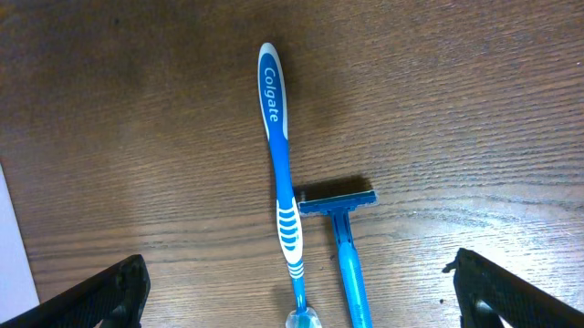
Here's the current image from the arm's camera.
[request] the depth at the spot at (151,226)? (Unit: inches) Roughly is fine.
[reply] 7
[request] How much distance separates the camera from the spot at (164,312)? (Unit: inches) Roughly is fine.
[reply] 8
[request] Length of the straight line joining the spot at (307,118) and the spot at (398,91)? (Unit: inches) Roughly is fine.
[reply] 2
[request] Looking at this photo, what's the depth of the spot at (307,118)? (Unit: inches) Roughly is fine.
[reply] 6
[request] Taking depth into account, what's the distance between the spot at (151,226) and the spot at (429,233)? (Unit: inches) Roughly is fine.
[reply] 7
